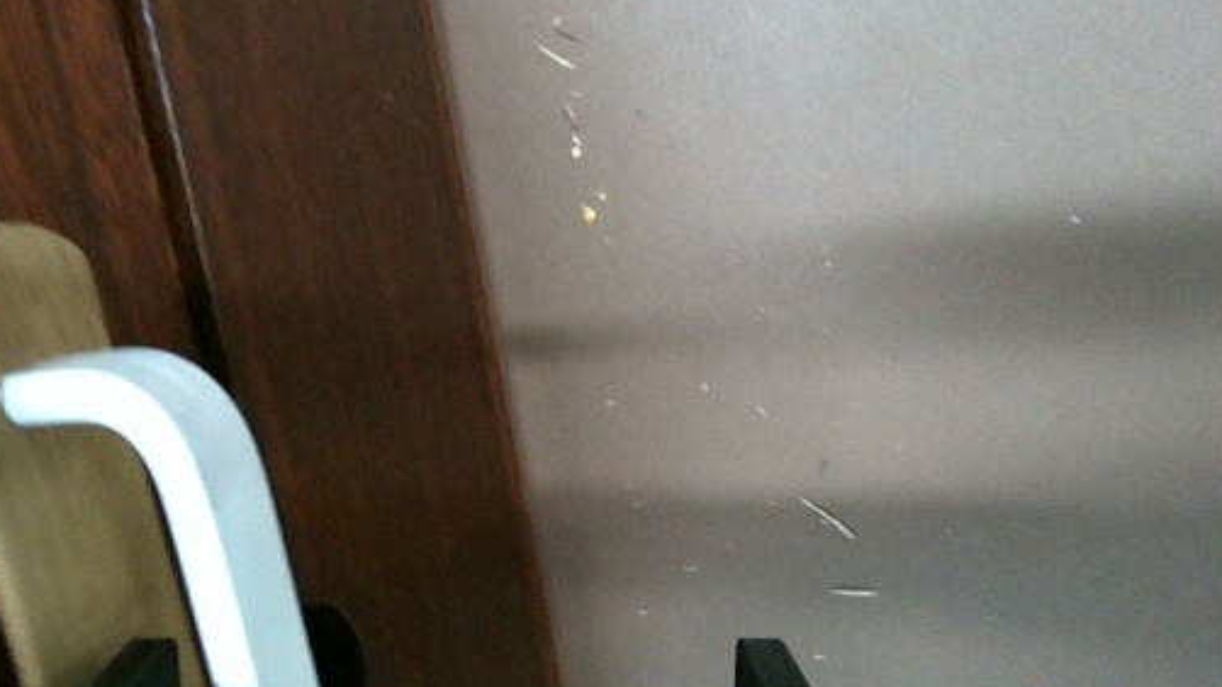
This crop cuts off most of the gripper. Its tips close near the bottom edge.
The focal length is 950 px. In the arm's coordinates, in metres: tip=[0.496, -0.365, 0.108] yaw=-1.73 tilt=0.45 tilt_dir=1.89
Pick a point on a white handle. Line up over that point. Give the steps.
White handle: at (147, 395)
Going straight down, the gripper lands at: (643, 423)
Error right in the picture ≈ -0.026 m
Error up in the picture ≈ 0.062 m
Picture right, in the arm's axes = (cos(yaw), sin(yaw)) = (cos(-1.73), sin(-1.73)) = (-0.159, -0.987)
Picture up, in the arm's axes = (-sin(yaw), cos(yaw)) = (0.987, -0.159)
Move = error right × picture right + error up × picture up = -0.026 × (-0.159, -0.987) + 0.062 × (0.987, -0.159) = (0.065, 0.016) m
Goal = tip + move = (0.496, -0.365) + (0.065, 0.016) = (0.561, -0.349) m
Distance to move = √(0.065² + 0.016²) = 0.067 m
Lined up already (within 0.02 m)? 0.067 ≥ 0.02, so no
